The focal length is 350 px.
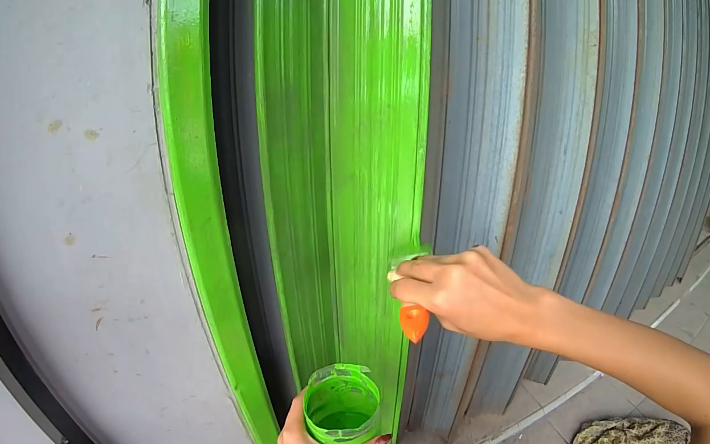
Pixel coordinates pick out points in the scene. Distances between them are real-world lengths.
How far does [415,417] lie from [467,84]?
678 millimetres

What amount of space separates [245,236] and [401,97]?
8.68 inches

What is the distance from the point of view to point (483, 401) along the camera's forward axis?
0.740 metres

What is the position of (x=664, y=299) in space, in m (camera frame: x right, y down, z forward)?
(1.295, 0.312, 1.014)

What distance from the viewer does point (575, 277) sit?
25.60 inches

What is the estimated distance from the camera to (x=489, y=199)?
45.8cm

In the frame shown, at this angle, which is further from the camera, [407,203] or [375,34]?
[407,203]

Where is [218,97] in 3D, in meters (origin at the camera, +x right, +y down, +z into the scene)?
(-0.131, -0.120, 0.305)

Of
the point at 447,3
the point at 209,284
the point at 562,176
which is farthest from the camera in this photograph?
the point at 562,176

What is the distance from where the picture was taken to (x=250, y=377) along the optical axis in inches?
13.94

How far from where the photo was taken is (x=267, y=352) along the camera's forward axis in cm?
43.8

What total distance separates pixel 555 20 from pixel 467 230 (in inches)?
14.09

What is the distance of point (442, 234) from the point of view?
0.509 metres

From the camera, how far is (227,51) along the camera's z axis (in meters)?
0.284

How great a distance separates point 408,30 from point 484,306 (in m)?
0.271

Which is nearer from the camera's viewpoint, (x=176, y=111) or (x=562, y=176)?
(x=176, y=111)

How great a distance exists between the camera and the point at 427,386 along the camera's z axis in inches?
25.34

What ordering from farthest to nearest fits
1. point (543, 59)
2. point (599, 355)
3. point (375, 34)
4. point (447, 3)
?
point (543, 59) → point (447, 3) → point (375, 34) → point (599, 355)

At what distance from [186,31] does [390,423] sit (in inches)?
25.54

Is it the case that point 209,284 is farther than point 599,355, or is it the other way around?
point 209,284

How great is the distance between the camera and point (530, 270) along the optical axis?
0.577 m

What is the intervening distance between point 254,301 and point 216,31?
0.304m

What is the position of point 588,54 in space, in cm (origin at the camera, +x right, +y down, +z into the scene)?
(35.5, -26.4, 40.7)
